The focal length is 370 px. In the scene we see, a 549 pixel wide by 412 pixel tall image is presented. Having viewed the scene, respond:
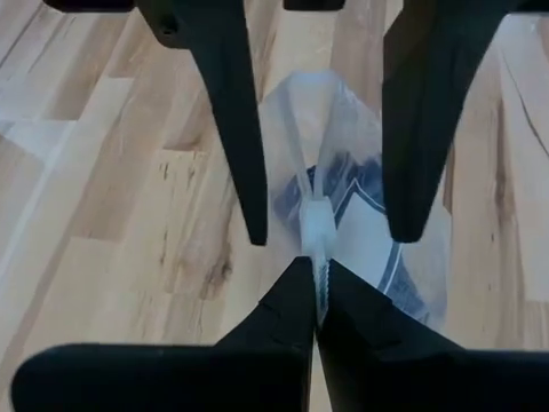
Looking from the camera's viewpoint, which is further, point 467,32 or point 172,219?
point 172,219

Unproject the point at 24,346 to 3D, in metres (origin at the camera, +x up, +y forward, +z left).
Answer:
(-0.094, 0.242, 0.169)

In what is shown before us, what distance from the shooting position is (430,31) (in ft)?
0.300

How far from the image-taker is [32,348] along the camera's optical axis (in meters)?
0.241

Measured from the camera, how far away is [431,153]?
0.308 ft

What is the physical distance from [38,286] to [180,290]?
10.9cm

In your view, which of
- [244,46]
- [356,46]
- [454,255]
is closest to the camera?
[244,46]

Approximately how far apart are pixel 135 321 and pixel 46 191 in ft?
0.474

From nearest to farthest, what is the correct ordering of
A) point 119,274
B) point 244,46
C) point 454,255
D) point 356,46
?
point 244,46
point 454,255
point 119,274
point 356,46

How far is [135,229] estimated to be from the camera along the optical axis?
0.272m

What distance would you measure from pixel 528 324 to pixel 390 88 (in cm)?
17.5

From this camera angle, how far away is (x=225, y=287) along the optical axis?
0.243m

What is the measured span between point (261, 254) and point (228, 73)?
17.2cm

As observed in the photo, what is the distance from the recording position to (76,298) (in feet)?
0.832

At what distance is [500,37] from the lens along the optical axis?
0.306 m

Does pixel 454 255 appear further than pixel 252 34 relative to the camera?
No

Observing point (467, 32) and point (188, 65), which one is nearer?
point (467, 32)

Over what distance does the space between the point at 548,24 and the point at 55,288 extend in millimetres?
434

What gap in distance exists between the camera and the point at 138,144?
0.310 m

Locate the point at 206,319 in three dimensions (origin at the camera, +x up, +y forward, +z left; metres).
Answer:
(-0.073, 0.235, 0.044)

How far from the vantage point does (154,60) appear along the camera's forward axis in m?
0.357

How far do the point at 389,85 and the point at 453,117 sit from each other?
3.0 centimetres

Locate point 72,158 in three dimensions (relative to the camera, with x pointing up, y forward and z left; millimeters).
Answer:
(41, 313, 174)
